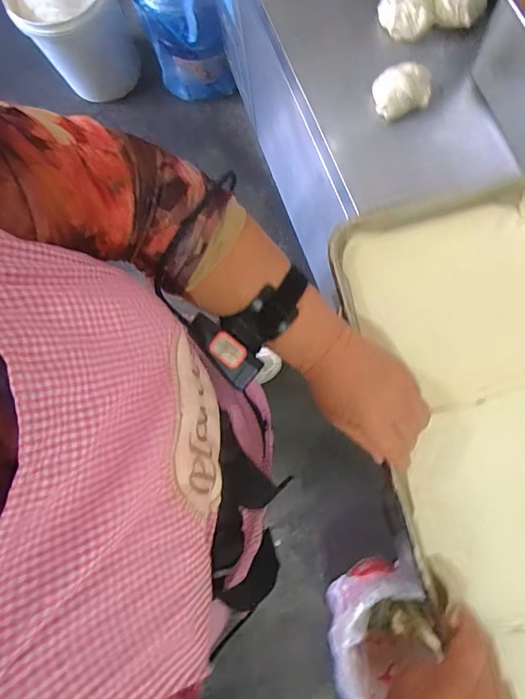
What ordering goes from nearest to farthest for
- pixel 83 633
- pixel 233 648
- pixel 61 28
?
pixel 83 633
pixel 61 28
pixel 233 648

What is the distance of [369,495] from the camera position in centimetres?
126.4

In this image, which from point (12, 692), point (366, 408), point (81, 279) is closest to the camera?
point (12, 692)

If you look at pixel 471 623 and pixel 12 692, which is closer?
pixel 12 692

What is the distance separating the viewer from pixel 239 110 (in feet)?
4.752

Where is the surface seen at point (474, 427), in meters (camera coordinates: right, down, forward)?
(0.201, 0.070, 0.416)

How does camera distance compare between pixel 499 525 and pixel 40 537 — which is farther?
pixel 499 525

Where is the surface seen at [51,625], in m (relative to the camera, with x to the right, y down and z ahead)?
(-0.087, 0.112, 0.203)

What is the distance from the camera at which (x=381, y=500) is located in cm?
125.2

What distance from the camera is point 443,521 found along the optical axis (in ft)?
1.350

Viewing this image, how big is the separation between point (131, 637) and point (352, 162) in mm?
1488

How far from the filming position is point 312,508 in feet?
4.308

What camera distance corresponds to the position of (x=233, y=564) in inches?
13.73

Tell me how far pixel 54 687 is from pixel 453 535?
332 mm

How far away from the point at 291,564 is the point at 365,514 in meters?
0.253

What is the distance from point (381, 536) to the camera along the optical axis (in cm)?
125.1

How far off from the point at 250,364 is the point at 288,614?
1163 millimetres

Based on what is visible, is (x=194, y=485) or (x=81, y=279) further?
(x=194, y=485)

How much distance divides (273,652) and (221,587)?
1.151 metres

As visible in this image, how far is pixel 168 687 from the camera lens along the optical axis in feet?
0.770

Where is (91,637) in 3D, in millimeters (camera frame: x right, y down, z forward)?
(-74, 123, 214)

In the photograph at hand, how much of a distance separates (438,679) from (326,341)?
0.794 ft

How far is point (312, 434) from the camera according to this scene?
4.234 feet
